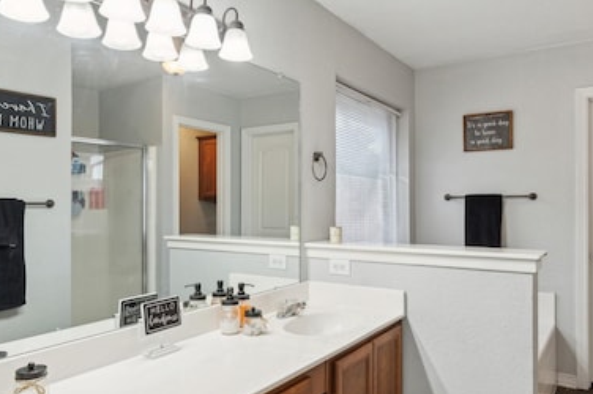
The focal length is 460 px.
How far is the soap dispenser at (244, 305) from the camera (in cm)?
193.6
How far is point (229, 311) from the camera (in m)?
1.867
